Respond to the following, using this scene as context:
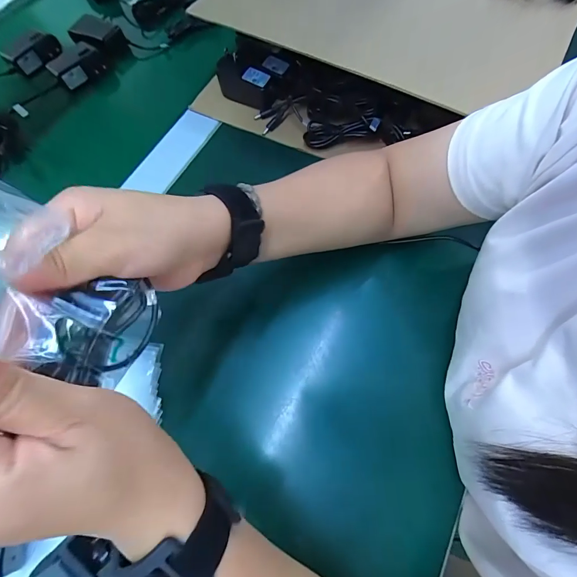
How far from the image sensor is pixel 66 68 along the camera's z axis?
507 millimetres

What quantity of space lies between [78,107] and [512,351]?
62.3cm

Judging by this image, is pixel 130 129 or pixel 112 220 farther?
pixel 130 129

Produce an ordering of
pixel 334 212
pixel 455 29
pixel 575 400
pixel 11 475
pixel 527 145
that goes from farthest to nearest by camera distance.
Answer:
pixel 455 29 > pixel 334 212 > pixel 527 145 > pixel 575 400 > pixel 11 475

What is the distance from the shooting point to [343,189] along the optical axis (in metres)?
0.29

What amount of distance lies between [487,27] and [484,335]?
557 millimetres

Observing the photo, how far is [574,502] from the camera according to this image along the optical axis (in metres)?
0.15

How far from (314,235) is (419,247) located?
0.13m

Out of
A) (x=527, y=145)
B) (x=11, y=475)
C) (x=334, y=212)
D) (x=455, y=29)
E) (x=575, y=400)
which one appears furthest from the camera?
(x=455, y=29)

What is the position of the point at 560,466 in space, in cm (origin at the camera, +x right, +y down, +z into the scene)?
(12.9, 8.4, 16.0)

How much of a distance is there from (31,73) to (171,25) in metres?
0.22

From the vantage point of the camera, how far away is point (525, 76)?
0.62 meters

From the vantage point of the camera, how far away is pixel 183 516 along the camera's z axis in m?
0.17

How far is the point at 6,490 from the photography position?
125 millimetres

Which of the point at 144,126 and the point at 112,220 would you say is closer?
the point at 112,220

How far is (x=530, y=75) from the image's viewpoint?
0.62m

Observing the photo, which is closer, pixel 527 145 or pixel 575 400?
pixel 575 400

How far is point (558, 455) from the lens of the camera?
163mm

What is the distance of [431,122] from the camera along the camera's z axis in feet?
1.39

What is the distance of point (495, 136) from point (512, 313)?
0.384ft

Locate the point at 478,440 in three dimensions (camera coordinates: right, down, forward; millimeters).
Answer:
(120, 95, 215)

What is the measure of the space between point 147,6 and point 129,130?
196 mm

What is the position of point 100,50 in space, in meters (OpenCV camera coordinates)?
(-0.270, -0.344, 0.523)
